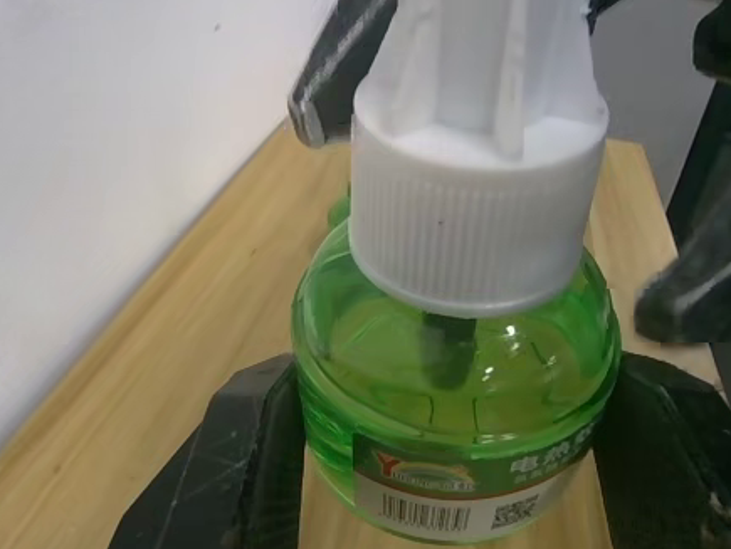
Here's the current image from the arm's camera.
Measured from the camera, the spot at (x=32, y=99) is 10.0 in away.
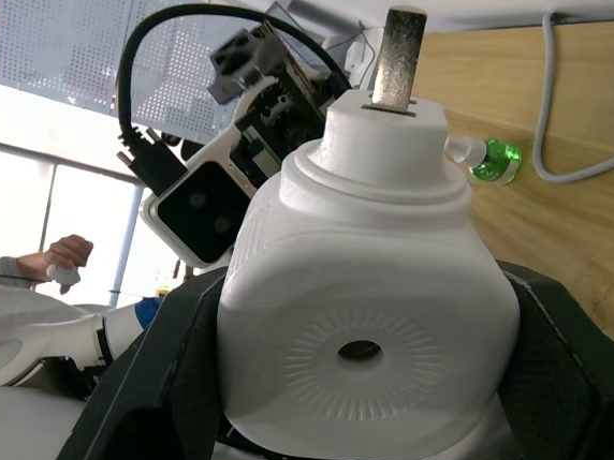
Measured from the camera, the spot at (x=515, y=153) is 15.6 in away.
